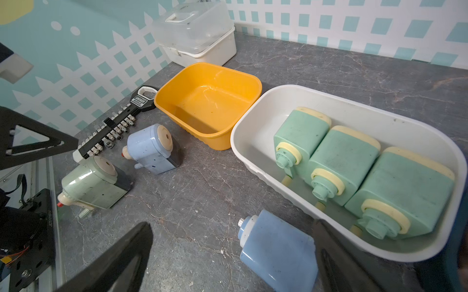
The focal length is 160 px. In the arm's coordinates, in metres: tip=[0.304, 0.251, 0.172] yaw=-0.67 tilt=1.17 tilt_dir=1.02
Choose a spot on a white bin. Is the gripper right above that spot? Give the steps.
White bin: pixel (398, 131)
Spot straight below the gripper: (253, 255)
Offset right in the picture ≈ 0.201 m
Offset up in the picture ≈ 0.128 m
Picture right, in the arm's axes = (cos(yaw), sin(yaw)) = (cos(-0.67), sin(-0.67)) = (0.784, -0.621)
Picture up, in the arm's axes = (-sin(yaw), cos(yaw)) = (0.621, 0.784)
Move = offset right · picture right + offset up · picture up = 0.201 · (0.784, -0.621) + 0.128 · (0.621, 0.784) = (0.237, -0.024) m
Target = tip + move = (0.304, 0.251) + (0.237, -0.024) = (0.541, 0.227) m
Distance to move = √(0.237² + (-0.024)²) = 0.238 m
Lined up (within 0.02 m)? 0.238 ≥ 0.02, so no
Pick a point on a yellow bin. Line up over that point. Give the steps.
Yellow bin: pixel (205, 98)
Spot straight below the gripper: (253, 255)
Offset right in the picture ≈ -0.113 m
Offset up in the picture ≈ 0.346 m
Picture right, in the arm's axes = (cos(yaw), sin(yaw)) = (cos(-0.67), sin(-0.67)) = (0.784, -0.621)
Picture up, in the arm's axes = (-sin(yaw), cos(yaw)) = (0.621, 0.784)
Move = offset right · picture right + offset up · picture up = -0.113 · (0.784, -0.621) + 0.346 · (0.621, 0.784) = (0.126, 0.341) m
Target = tip + move = (0.304, 0.251) + (0.126, 0.341) = (0.430, 0.592) m
Distance to move = √(0.126² + 0.341²) = 0.364 m
Lined up before moving (within 0.02 m)? 0.364 ≥ 0.02, so no
